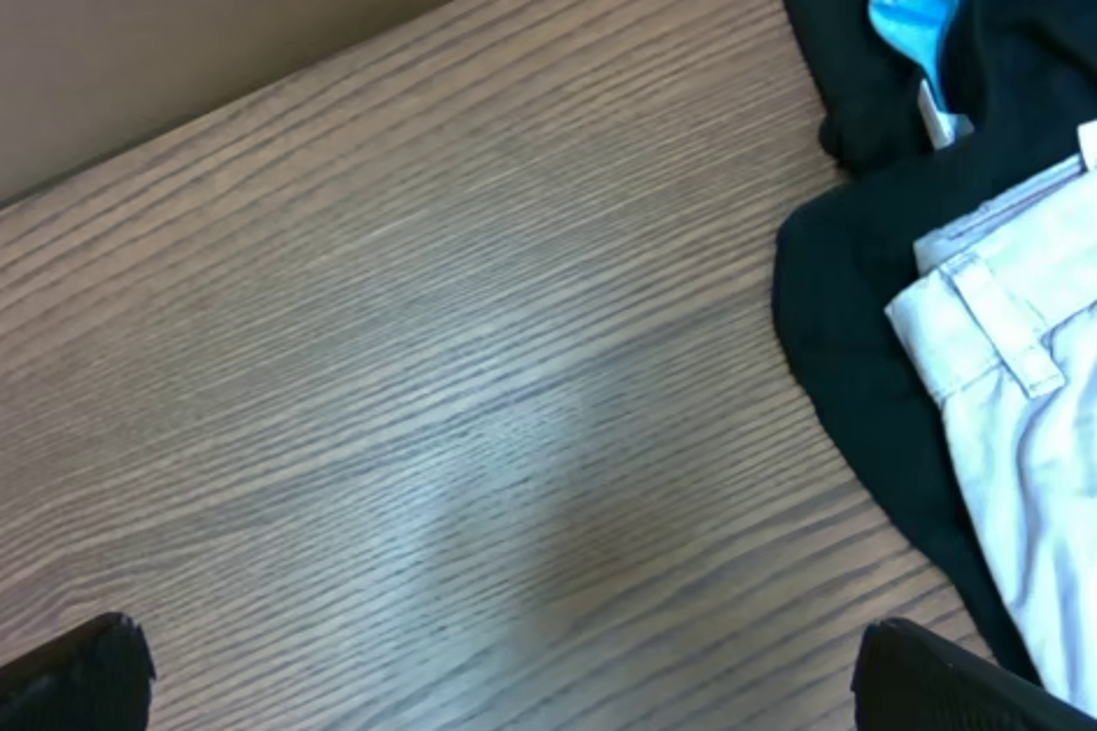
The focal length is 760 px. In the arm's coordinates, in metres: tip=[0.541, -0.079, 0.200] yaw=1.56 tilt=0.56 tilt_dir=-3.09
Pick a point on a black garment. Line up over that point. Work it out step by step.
Black garment: at (1084, 43)
Spot straight below the gripper: (525, 535)
Error right in the image ≈ 0.201 m
Error up in the image ≈ 0.177 m
Image right, in the arm's axes = (cos(yaw), sin(yaw)) = (cos(1.56), sin(1.56)) = (0.011, 1.000)
Image up, in the arm's axes = (-sin(yaw), cos(yaw)) = (-1.000, 0.011)
Move = error right × image right + error up × image up = 0.201 × (0.011, 1.000) + 0.177 × (-1.000, 0.011) = (-0.175, 0.203) m
New position = tip + move = (0.541, -0.079) + (-0.175, 0.203) = (0.366, 0.124) m
Length of the move = √((-0.175)² + 0.203²) = 0.268 m
Lined up already (within 0.02 m)? 0.268 ≥ 0.02, so no
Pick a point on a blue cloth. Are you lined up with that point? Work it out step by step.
Blue cloth: at (930, 3)
Spot straight below the gripper: (525, 535)
Error right in the image ≈ 0.152 m
Error up in the image ≈ 0.198 m
Image right, in the arm's axes = (cos(yaw), sin(yaw)) = (cos(1.56), sin(1.56)) = (0.011, 1.000)
Image up, in the arm's axes = (-sin(yaw), cos(yaw)) = (-1.000, 0.011)
Move = error right × image right + error up × image up = 0.152 × (0.011, 1.000) + 0.198 × (-1.000, 0.011) = (-0.196, 0.154) m
New position = tip + move = (0.541, -0.079) + (-0.196, 0.154) = (0.345, 0.075) m
Length of the move = √((-0.196)² + 0.154²) = 0.249 m
Lined up (within 0.02 m)? 0.249 ≥ 0.02, so no
